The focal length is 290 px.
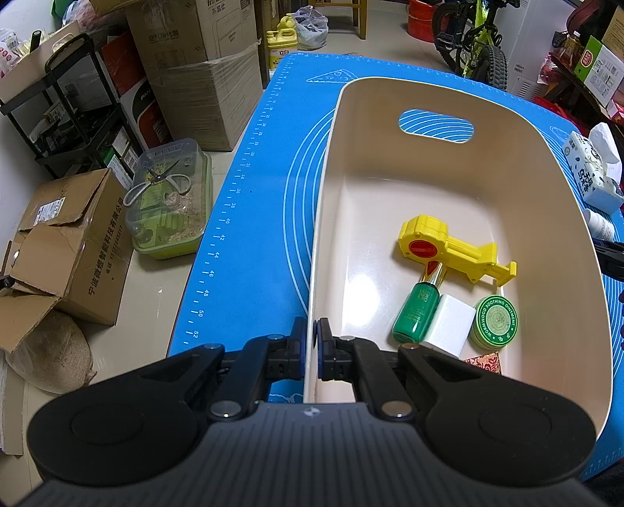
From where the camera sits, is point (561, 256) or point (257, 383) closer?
point (257, 383)

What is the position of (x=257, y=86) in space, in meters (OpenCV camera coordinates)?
(-0.221, -0.665, 0.999)

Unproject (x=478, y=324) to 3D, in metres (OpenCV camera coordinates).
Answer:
(0.141, 0.060, 0.216)

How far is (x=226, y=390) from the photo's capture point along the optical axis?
0.217 feet

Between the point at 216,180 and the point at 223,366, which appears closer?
the point at 223,366

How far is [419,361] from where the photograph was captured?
0.08 m

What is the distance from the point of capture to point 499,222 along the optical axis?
277 mm

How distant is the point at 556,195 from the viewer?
0.18 meters

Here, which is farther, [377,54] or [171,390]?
[377,54]

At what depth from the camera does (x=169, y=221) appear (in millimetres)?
703

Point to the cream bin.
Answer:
(324, 218)

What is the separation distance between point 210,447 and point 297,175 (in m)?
0.30

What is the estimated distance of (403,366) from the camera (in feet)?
0.27

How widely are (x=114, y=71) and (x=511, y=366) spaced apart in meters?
1.08

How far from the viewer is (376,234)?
27.9 cm

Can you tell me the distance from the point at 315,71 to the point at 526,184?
38.5 cm

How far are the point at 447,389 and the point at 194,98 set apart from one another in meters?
0.97

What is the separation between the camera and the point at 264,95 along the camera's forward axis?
15.61 inches
